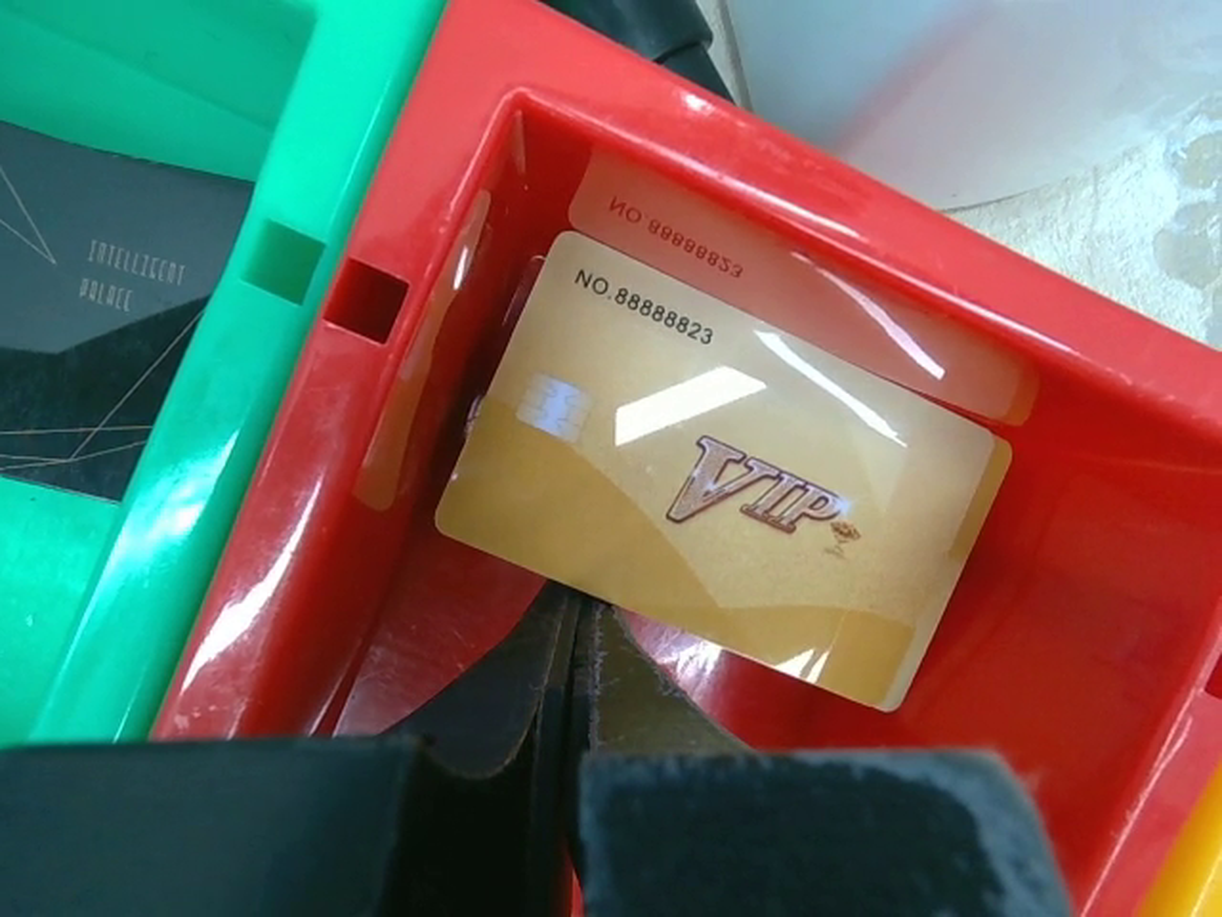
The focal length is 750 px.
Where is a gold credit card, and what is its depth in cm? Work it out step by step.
Position in the image: (676, 459)
Opposite edges: (495, 376), (956, 581)
Size in pixels = sqrt((956 - 495)^2 + (581 - 376)^2) = 505 px
Real size: about 8.6 cm
Depth = focal length * real size / size in pixels = 750 * 8.6 / 505 = 12.8 cm
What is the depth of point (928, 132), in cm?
15.1
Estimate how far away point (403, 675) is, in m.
0.150
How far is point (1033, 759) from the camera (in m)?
0.106
